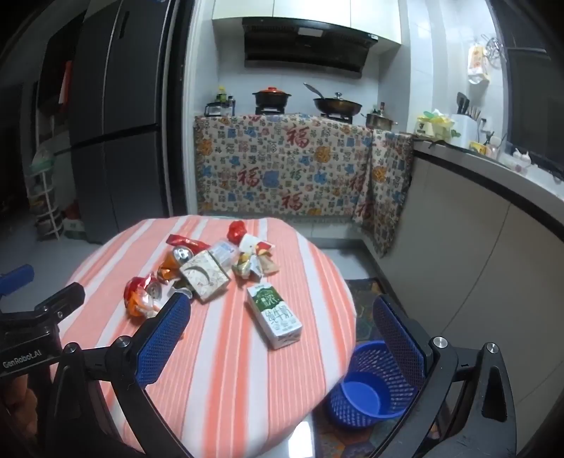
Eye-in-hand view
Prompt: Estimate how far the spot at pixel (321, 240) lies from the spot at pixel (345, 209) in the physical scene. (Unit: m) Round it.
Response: I get 0.25 m.

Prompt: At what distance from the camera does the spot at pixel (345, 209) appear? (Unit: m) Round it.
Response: The depth is 1.20 m.

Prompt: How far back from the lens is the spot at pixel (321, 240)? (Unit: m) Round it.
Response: It's 1.33 m away.

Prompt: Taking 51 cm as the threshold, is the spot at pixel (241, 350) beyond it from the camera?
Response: no

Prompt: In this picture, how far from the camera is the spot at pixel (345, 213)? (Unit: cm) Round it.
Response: It's roughly 121 cm from the lens.

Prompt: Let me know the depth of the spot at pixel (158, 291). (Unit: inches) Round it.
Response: Roughly 13 in from the viewpoint.

